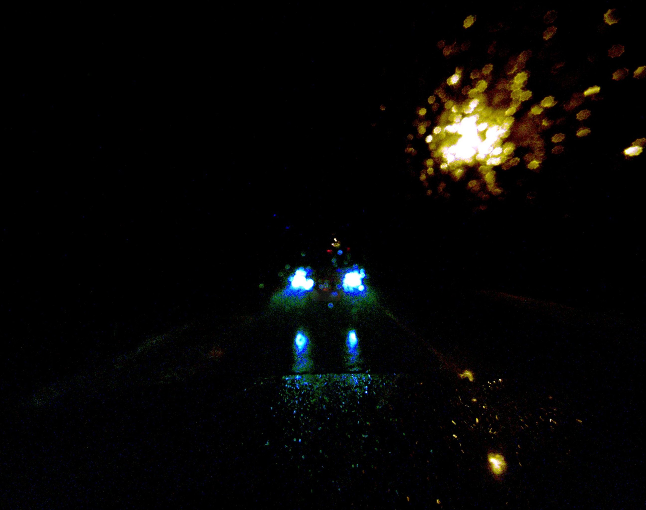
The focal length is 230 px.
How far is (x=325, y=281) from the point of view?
6.01 meters

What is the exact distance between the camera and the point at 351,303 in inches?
236

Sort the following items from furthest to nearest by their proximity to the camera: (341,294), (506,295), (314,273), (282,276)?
1. (282,276)
2. (506,295)
3. (314,273)
4. (341,294)

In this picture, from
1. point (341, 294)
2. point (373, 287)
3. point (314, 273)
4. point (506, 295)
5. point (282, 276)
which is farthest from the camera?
point (282, 276)

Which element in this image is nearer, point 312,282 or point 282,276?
point 312,282

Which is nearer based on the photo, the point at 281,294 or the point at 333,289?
the point at 333,289

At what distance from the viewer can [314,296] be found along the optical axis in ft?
19.3

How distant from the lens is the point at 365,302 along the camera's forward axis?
7666 millimetres

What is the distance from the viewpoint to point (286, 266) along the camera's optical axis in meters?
28.9

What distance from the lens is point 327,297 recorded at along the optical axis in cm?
586

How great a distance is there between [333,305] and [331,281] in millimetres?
633

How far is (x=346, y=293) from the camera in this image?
6.00 m

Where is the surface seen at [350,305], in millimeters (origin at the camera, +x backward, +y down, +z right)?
(-6048, 1286, 691)

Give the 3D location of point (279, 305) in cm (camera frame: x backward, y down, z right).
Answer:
(-764, 160, -152)

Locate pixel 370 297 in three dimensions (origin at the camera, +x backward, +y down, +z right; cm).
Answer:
(-869, 152, 179)

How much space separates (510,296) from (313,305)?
25.3 feet

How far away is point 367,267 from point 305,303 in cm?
2285

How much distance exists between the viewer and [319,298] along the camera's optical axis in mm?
5804

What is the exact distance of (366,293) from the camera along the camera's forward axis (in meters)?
9.52

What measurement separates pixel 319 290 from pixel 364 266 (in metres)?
23.0

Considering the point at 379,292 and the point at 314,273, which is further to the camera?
the point at 379,292

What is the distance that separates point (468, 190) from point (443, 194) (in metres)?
1.91

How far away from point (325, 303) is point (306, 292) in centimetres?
58
